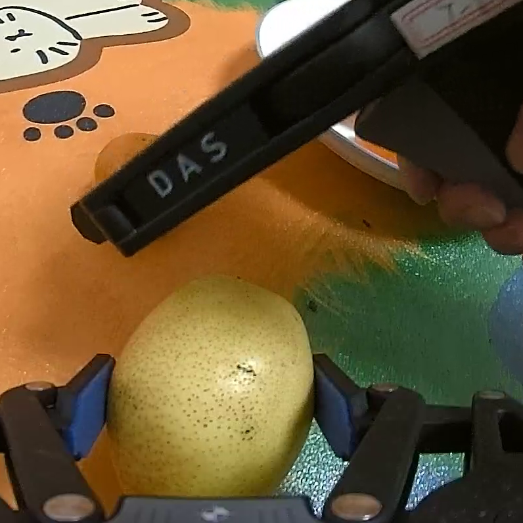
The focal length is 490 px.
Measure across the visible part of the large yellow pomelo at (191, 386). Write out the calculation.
True size: about 5.5 cm
Opposite edges: (110, 386), (312, 386)
Size in the image = 312 - 110 = 202 px
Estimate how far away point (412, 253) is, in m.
0.233
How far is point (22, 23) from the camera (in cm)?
32.3
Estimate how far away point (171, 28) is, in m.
0.335
